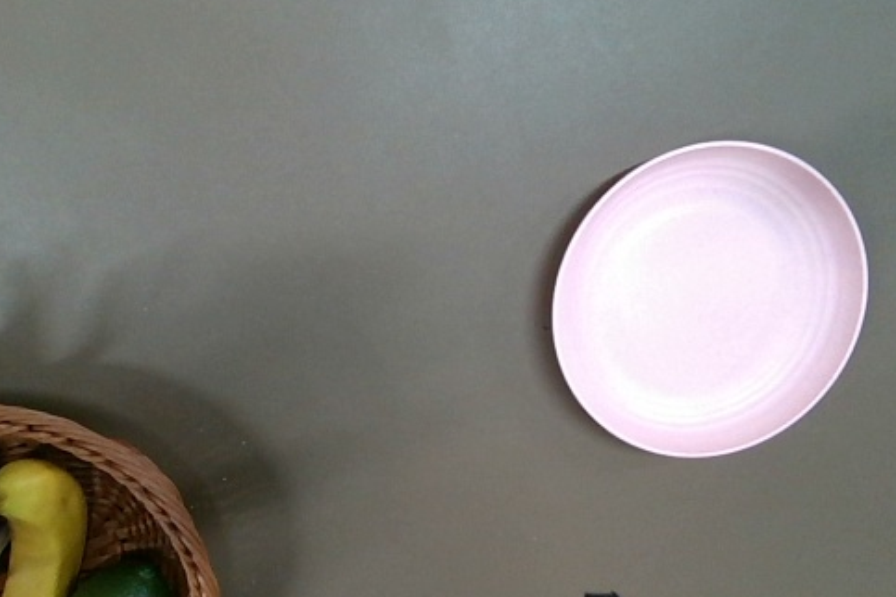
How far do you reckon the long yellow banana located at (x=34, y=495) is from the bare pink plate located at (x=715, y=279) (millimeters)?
approx 418 millimeters
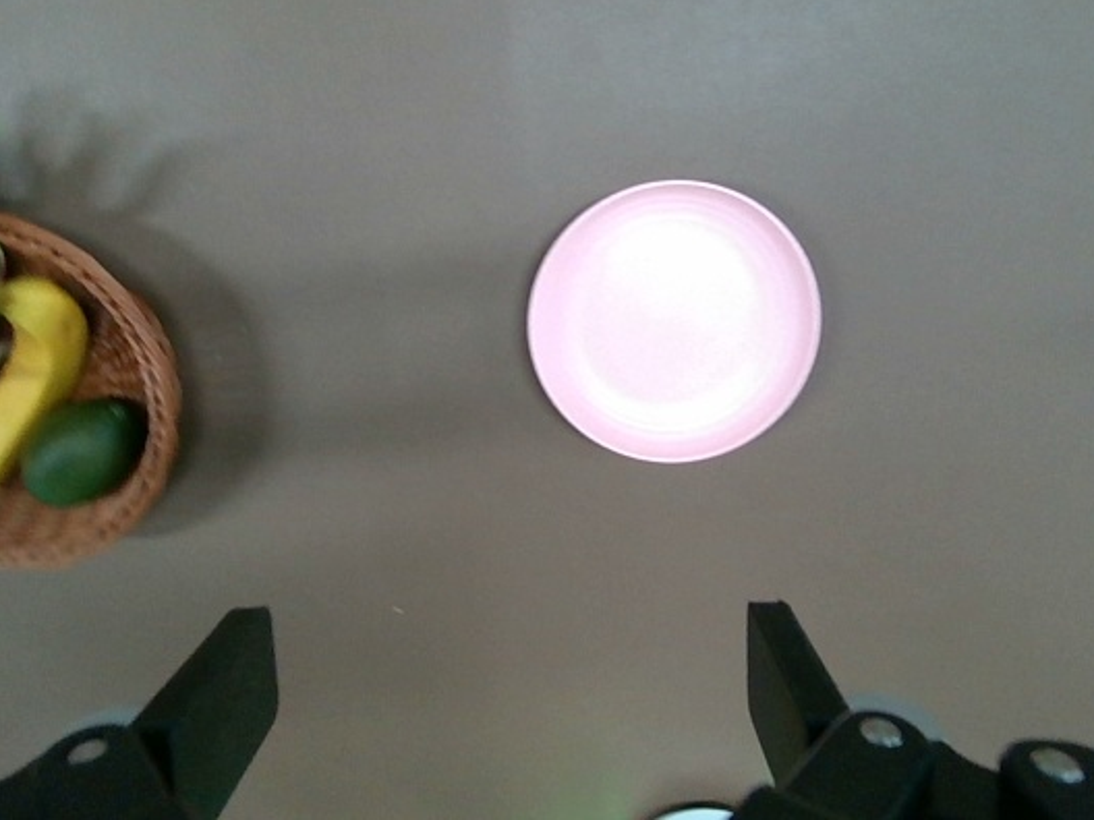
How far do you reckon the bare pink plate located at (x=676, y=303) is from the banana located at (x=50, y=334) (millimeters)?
approx 410 millimeters
